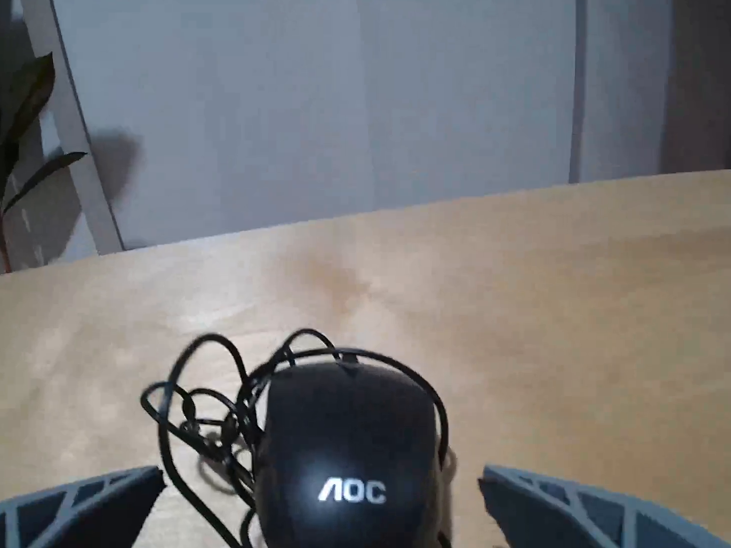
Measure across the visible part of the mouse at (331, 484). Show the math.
True span: about 5.1 cm
Endpoints: (253, 487), (439, 481)
Span in the image = sqrt((439 - 253)^2 + (487 - 481)^2) = 186 px
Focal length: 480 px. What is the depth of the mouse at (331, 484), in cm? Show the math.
Depth = focal length * true span / span in the image = 480 * 5.1 / 186 = 13.2 cm
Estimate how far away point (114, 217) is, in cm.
138.6
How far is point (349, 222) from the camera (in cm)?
41.8
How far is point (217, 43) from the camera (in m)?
1.188
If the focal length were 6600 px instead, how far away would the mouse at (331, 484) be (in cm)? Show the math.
Depth = focal length * true span / span in the image = 6600 * 5.1 / 186 = 181.0 cm
